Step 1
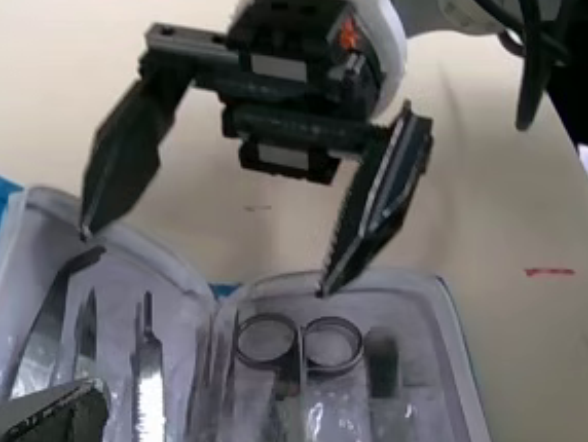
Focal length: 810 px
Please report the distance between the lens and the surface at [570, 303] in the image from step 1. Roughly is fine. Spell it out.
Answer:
Thirteen inches
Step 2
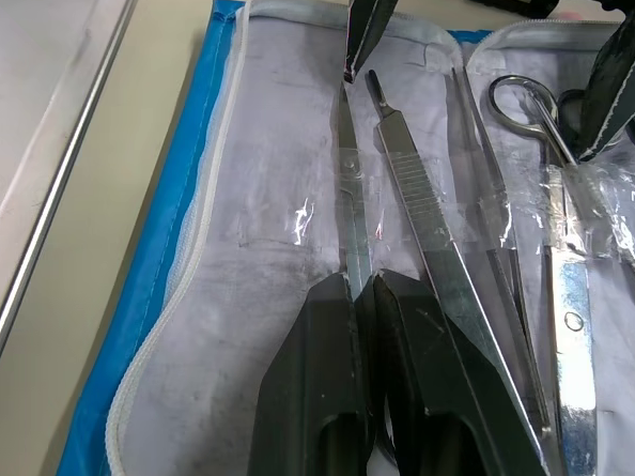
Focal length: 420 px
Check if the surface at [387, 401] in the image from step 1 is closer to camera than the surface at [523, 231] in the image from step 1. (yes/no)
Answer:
Yes
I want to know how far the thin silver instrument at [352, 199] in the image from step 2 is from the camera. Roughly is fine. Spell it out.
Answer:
Five inches
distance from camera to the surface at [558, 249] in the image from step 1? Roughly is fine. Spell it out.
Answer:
Fourteen inches
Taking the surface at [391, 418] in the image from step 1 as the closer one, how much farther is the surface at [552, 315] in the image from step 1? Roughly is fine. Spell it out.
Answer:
Two inches
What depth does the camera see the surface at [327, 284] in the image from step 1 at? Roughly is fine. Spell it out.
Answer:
Nine inches
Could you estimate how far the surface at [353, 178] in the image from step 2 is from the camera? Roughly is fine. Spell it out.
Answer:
Five inches
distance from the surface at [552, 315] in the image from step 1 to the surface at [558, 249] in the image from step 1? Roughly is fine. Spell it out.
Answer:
Two inches
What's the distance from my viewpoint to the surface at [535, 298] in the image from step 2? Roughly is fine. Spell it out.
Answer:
Four inches
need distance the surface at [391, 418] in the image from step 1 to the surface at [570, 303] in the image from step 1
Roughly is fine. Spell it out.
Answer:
Four inches
